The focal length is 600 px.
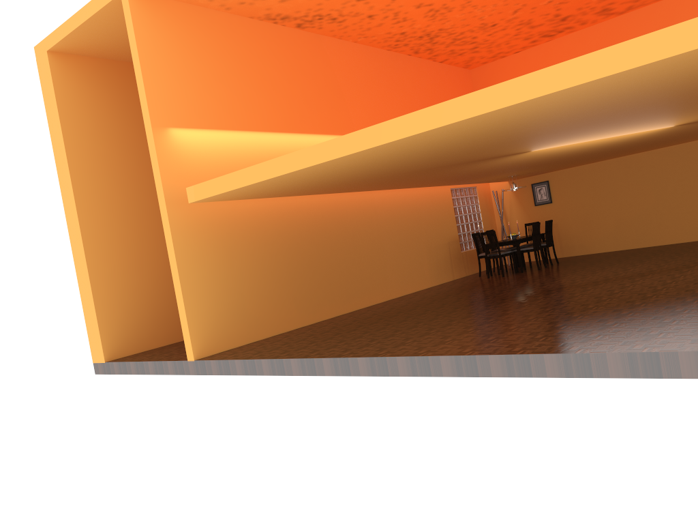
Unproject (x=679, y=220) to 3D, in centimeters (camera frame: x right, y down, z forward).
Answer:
(585, -73, 1068)

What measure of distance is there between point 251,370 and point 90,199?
12.4ft

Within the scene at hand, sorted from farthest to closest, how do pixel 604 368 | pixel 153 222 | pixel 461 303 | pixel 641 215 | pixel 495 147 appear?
pixel 641 215 → pixel 153 222 → pixel 461 303 → pixel 495 147 → pixel 604 368

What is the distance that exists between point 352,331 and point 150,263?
356cm

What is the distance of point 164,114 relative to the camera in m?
6.88

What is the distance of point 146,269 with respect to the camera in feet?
28.7

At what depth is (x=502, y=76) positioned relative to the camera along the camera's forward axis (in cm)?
1238

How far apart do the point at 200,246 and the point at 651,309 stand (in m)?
4.74

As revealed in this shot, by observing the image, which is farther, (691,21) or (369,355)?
(369,355)

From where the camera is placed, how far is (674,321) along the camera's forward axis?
14.8 ft

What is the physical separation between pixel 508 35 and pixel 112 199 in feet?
24.1

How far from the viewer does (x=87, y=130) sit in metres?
8.29

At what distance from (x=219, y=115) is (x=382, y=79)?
12.4 ft

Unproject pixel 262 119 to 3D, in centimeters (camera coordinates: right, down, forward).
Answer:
(-115, -190, 804)

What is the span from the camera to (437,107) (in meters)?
4.44

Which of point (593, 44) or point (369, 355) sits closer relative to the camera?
point (369, 355)

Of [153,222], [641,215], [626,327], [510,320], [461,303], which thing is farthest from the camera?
[641,215]

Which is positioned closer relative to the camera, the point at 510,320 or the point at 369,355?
the point at 369,355

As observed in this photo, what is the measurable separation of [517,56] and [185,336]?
893cm

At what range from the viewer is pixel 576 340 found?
4.41m

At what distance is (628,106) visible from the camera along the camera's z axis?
16.7 ft

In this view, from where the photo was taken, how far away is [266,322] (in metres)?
7.68

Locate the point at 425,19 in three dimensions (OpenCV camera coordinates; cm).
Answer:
(117, -373, 930)
